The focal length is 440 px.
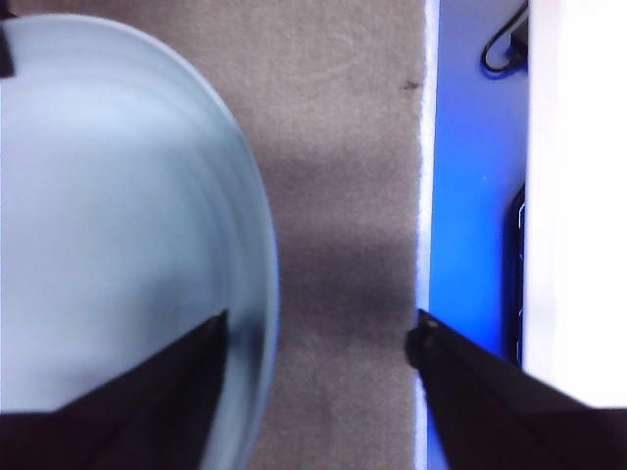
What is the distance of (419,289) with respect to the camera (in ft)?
0.790

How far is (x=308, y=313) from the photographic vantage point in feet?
0.862

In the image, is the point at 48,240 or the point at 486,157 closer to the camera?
the point at 48,240

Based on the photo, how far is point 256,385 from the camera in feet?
0.429

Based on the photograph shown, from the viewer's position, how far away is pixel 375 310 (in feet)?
0.813

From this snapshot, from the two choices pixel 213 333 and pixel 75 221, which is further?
pixel 75 221

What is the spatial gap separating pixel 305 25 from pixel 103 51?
0.509 ft

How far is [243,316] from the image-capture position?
0.466 ft

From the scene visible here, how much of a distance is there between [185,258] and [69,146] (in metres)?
0.059

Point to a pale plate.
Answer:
[109, 225]

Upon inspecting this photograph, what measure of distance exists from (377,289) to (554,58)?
0.146 metres

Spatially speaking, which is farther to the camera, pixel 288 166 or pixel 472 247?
pixel 472 247

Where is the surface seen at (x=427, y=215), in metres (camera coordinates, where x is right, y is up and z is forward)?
(0.059, 0.011, 0.247)

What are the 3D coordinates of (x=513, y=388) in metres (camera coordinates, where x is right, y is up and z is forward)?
(0.037, -0.029, 0.086)

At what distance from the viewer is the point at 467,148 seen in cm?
95.5

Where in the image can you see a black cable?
[486,56]

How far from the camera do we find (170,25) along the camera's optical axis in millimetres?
313

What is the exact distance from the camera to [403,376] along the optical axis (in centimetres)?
24.0

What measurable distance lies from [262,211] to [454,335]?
72 mm
